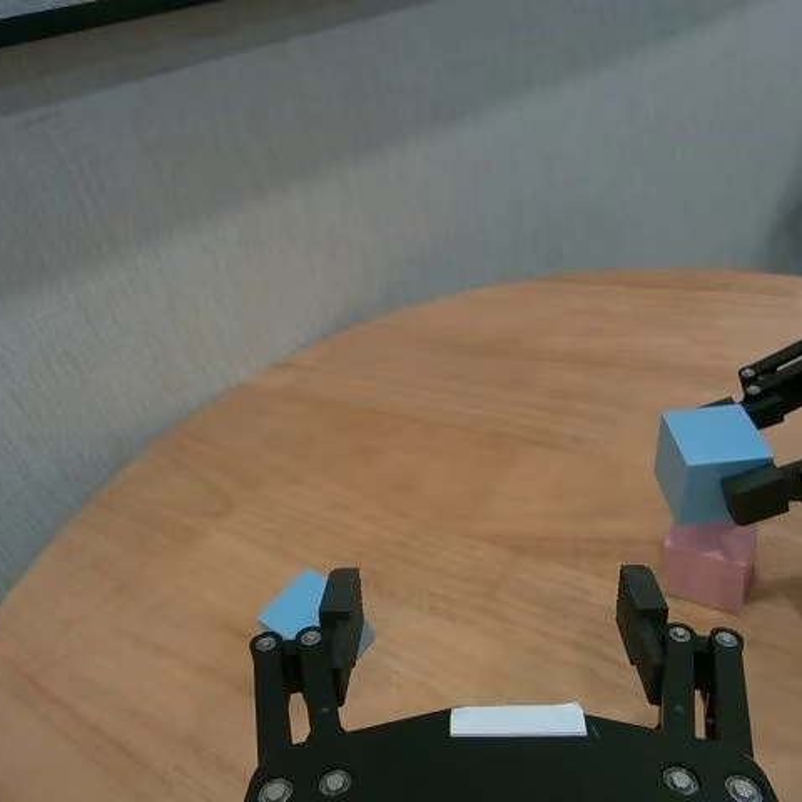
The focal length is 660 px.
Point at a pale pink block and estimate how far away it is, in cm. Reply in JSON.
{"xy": [707, 558], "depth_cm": 24.9}
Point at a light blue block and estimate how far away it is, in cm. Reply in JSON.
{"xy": [710, 443], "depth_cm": 22.7}
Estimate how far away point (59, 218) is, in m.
0.382
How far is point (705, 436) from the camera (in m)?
0.231
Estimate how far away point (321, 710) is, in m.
0.128
